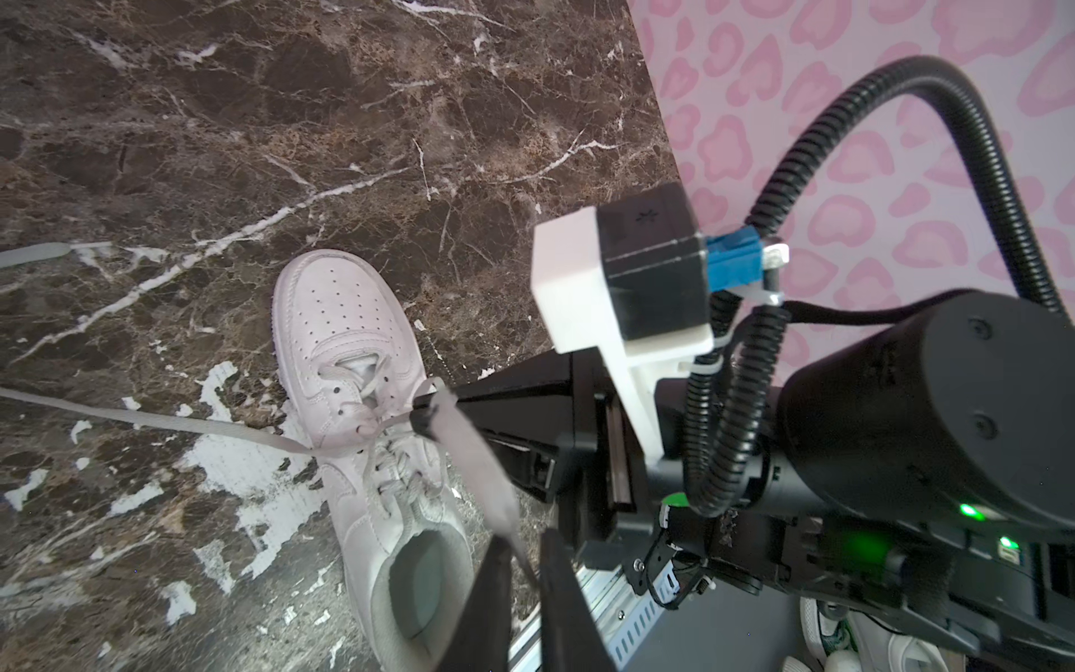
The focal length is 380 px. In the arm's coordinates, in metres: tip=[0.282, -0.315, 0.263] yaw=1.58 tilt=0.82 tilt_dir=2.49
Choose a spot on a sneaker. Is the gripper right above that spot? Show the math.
Sneaker: at (353, 372)
Going straight down, the gripper lands at: (373, 462)
Offset right in the image ≈ -0.010 m
Offset up in the image ≈ 0.051 m
Image right, in the arm's axes = (cos(yaw), sin(yaw)) = (cos(1.58), sin(1.58)) = (-0.009, 1.000)
Image up, in the arm's axes = (-sin(yaw), cos(yaw)) = (-1.000, -0.009)
Move = offset right * image right + offset up * image up = -0.010 * (-0.009, 1.000) + 0.051 * (-1.000, -0.009) = (-0.051, -0.010) m
Target = tip + move = (0.282, -0.315) + (-0.051, -0.010) = (0.231, -0.325) m
Length of the move = sqrt((-0.051)^2 + (-0.010)^2) = 0.052 m
Lined up (within 0.02 m)? 0.052 >= 0.02, so no
